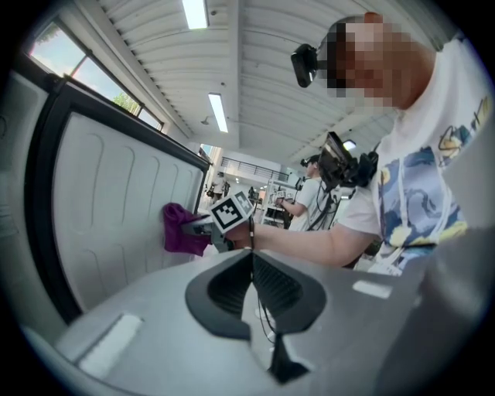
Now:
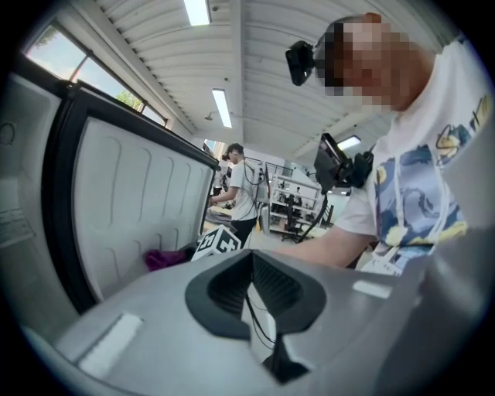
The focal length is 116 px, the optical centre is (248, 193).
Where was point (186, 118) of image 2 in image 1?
[182, 122]
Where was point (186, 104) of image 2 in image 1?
[182, 108]
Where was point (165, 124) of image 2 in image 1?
[161, 127]
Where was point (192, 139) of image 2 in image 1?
[188, 143]
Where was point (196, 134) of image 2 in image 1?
[192, 139]
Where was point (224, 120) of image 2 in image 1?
[220, 124]
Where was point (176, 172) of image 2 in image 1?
[162, 173]
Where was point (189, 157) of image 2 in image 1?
[176, 157]
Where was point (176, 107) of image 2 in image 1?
[173, 111]
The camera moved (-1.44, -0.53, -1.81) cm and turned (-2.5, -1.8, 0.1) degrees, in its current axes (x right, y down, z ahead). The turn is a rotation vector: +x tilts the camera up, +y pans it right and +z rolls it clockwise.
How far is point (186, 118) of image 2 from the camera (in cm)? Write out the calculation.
Match in image 1: (182, 122)
Lens distortion: too large to triangulate
Depth: about 281.2 cm
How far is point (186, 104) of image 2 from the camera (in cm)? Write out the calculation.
Match in image 1: (182, 108)
Lens distortion: too large to triangulate
Depth: about 225.6 cm
